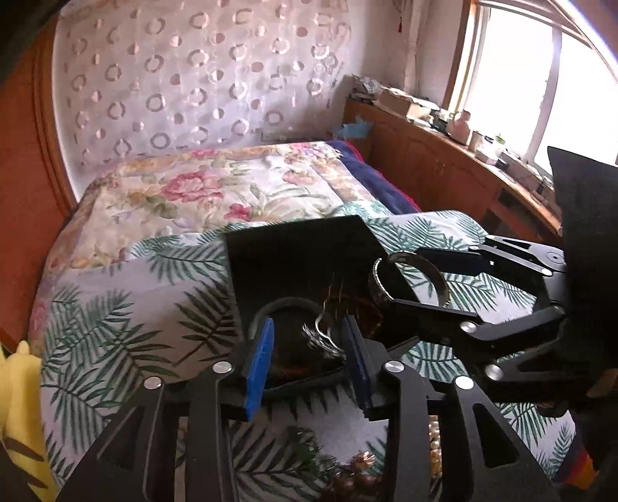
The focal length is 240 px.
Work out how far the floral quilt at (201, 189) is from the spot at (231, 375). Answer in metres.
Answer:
Roughly 0.909 metres in a straight line.
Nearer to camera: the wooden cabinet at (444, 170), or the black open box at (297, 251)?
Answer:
The black open box is closer to the camera.
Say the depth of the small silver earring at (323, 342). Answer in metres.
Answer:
That's 0.168 metres.
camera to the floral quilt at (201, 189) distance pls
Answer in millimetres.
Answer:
826 millimetres or so.
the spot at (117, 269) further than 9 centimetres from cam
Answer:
yes
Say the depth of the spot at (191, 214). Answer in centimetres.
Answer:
Approximately 71.0 centimetres.
